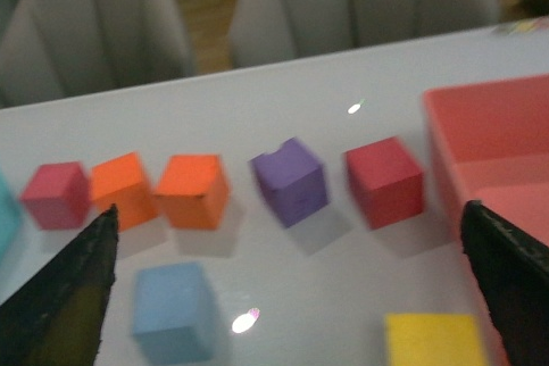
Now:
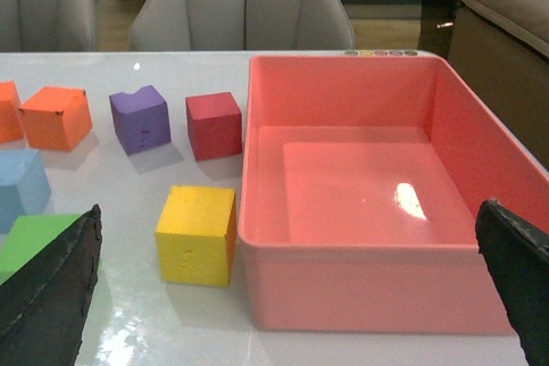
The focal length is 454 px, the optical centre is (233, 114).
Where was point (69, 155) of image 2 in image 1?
[217, 233]
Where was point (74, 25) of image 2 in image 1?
[166, 44]
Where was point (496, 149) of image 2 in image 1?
out of view
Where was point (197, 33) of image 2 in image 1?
[297, 25]
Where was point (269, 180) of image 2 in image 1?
hidden
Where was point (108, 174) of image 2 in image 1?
[271, 259]
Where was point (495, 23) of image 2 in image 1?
out of view
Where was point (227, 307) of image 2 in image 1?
out of view
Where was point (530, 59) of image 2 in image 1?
out of view
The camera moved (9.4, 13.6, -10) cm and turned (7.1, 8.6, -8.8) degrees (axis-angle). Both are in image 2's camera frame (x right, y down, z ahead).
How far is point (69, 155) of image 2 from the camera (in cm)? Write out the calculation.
Same point in image 1: (217, 233)
Lens distortion: small
Without the rotation = (217, 233) rotated by (-7.1, -8.6, 8.8) degrees = (122, 289)
Disparity in y = 289 - 155 = 134 px
Pixels from centre = 289 - 114 = 175 px
Depth = (focal length * move down - pixels from centre * move ahead) / disparity = (454 * 13.6 - 175 * (-10)) / 134 = (6174.4 - (-1750)) / 134 = 7924.4 / 134 = 59.1 cm
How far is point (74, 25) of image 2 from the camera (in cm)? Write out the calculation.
Same point in image 1: (166, 44)
Lens distortion: small
Without the rotation = (166, 44) rotated by (-7.1, -8.6, 8.8) degrees = (103, 84)
Disparity in y = 84 - 25 = 59 px
Pixels from centre = 84 - 114 = -30 px
Depth = (focal length * move down - pixels from centre * move ahead) / disparity = (454 * 13.6 - (-30) * (-10)) / 59 = (6174.4 - 300) / 59 = 5874.4 / 59 = 99.6 cm
